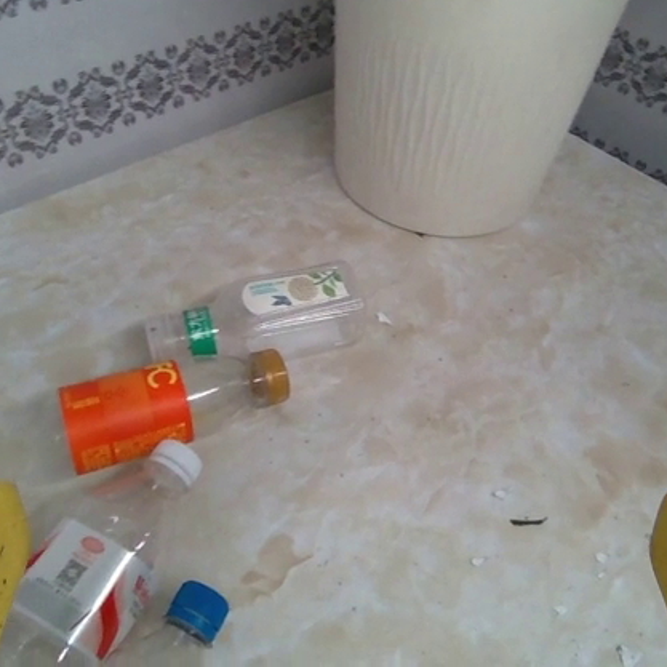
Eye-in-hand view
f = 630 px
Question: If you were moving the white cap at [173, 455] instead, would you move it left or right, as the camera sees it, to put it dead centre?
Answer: Right

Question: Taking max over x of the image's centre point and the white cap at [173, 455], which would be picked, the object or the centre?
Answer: The centre

